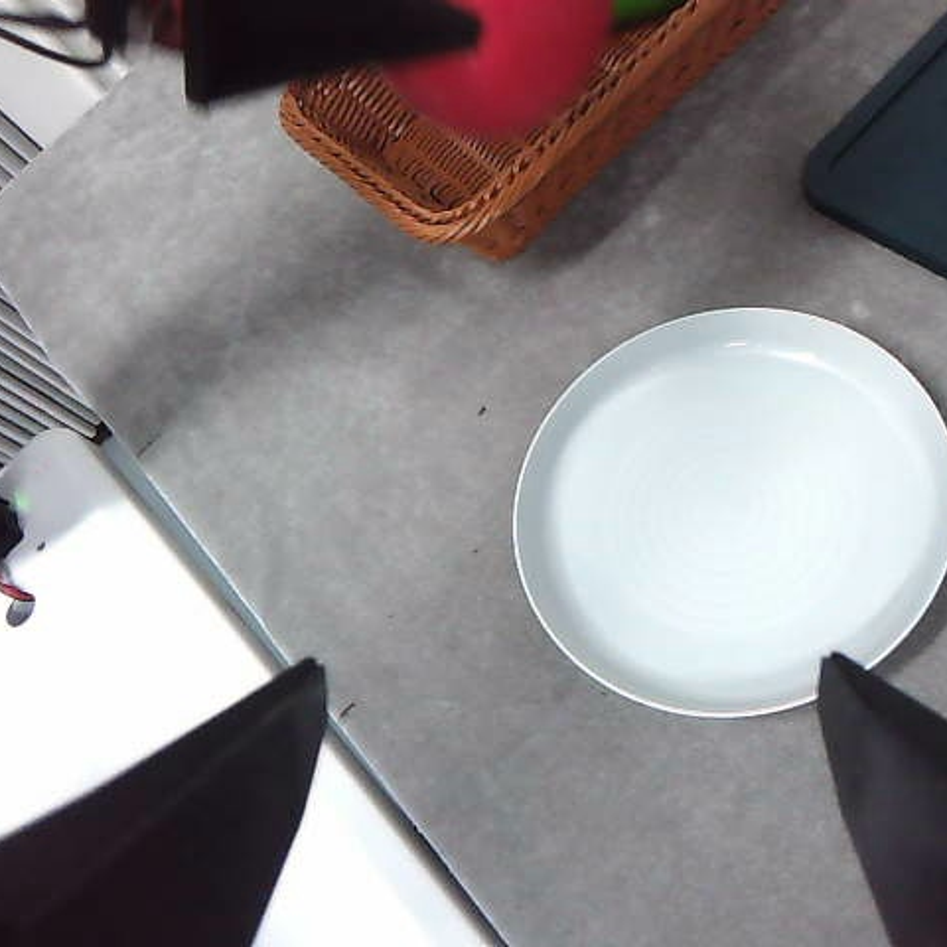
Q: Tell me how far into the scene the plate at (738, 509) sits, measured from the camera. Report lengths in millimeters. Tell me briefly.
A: Its depth is about 384 millimetres.
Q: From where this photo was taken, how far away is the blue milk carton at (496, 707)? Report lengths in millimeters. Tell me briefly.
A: I'd need a view that shows the blue milk carton, and this one doesn't.
